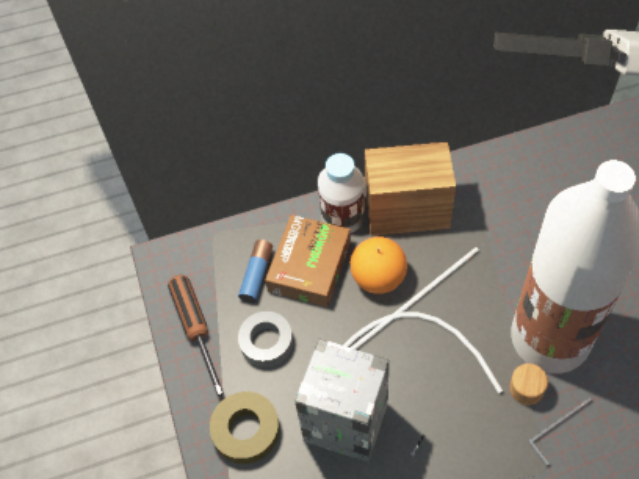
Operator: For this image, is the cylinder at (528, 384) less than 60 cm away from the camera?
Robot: no
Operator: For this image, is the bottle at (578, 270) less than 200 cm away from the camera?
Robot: yes
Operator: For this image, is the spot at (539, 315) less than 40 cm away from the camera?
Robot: no
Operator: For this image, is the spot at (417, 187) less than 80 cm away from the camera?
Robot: no
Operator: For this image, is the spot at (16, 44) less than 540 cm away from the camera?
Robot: yes
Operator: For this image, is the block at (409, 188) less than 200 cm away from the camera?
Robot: yes
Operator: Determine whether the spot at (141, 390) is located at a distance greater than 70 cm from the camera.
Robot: yes
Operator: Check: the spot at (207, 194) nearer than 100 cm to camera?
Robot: no
